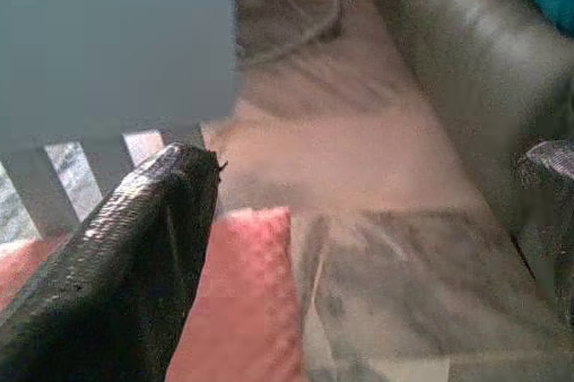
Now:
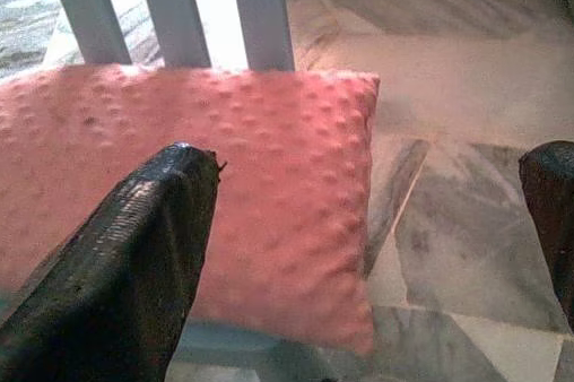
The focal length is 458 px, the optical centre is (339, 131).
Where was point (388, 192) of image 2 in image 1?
[303, 268]
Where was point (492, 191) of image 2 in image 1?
[383, 251]
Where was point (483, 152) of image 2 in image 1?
[372, 219]
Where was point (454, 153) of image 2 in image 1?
[351, 223]
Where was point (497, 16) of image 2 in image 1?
[367, 93]
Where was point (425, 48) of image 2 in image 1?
[313, 130]
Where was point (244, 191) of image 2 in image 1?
[216, 339]
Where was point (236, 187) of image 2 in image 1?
[210, 337]
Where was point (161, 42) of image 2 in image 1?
hidden
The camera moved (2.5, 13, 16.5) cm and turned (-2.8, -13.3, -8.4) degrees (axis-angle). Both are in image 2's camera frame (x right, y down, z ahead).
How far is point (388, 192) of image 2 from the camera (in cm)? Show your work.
In image 1: (303, 268)
Lens distortion: small
With the camera's turn undone = (303, 268) rotated by (2.8, 13.3, 8.4) degrees = (391, 246)
Parallax in y = 246 - 192 = 54 px
Pixels from centre = 246 - 131 = 115 px
Depth = (focal length · move down - pixels from centre · move ahead) / parallax = (458 · 13 - 115 · 16.5) / 54 = (5954 - 1897.5) / 54 = 4056.5 / 54 = 75.1 cm
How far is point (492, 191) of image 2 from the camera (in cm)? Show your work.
In image 1: (383, 251)
Lens distortion: small
With the camera's turn undone = (383, 251) rotated by (2.8, 13.3, 8.4) degrees = (476, 246)
Parallax in y = 246 - 191 = 55 px
Pixels from centre = 246 - 131 = 115 px
Depth = (focal length · move down - pixels from centre · move ahead) / parallax = (458 · 13 - 115 · 16.5) / 55 = (5954 - 1897.5) / 55 = 4056.5 / 55 = 73.8 cm
